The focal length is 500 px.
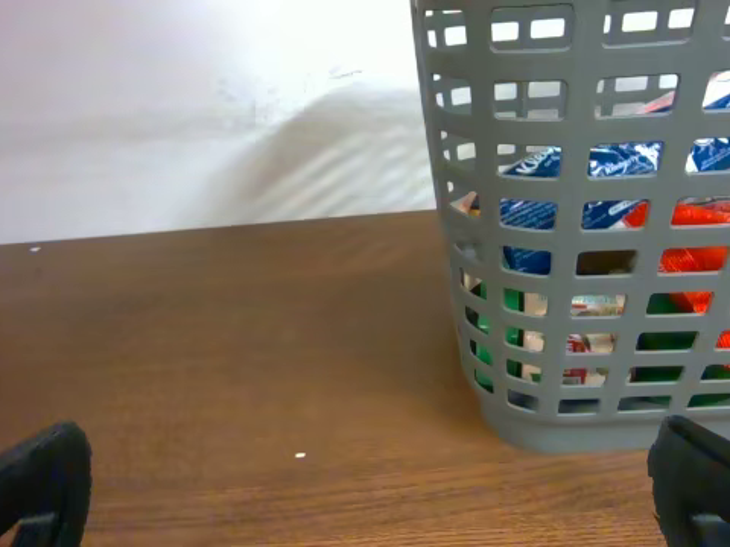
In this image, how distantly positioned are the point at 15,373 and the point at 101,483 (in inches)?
16.86

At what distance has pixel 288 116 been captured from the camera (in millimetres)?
574

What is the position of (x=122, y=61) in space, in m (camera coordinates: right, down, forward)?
(-0.261, -0.230, 0.552)

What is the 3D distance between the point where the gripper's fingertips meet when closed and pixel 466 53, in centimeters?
13.4

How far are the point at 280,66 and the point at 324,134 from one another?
8.6 centimetres

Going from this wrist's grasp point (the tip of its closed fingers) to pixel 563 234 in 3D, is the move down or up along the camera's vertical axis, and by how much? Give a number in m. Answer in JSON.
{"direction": "up", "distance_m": 0.049}

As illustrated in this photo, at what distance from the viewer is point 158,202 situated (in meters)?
0.632

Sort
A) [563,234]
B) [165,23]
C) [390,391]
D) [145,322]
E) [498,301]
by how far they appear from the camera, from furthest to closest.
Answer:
[165,23] > [145,322] > [390,391] > [498,301] > [563,234]

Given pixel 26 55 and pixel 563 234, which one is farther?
pixel 26 55

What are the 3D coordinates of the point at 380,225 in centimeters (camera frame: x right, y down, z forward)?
(2.0, -5.7, 59.5)

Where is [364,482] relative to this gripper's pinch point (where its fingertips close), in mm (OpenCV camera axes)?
(-6, 89, 194)

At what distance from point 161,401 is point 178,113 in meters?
0.351

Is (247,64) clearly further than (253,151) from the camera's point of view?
No

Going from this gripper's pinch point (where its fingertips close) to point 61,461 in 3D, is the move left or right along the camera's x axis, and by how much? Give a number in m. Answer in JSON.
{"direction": "left", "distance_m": 0.044}

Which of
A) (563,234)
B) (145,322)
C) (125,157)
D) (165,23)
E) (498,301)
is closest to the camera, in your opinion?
(563,234)

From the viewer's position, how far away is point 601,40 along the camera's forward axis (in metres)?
0.147

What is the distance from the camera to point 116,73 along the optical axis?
0.559m

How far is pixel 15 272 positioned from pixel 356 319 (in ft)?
1.380

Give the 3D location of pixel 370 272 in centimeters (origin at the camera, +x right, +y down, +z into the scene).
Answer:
(0.6, -0.1, 50.2)

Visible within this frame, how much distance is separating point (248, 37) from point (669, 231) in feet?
1.605

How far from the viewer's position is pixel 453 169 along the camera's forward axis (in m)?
0.205

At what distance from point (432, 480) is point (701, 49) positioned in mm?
245

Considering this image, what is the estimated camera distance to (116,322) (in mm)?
471

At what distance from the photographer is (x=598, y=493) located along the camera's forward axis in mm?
263

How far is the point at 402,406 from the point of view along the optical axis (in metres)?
0.338

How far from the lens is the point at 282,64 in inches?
21.57
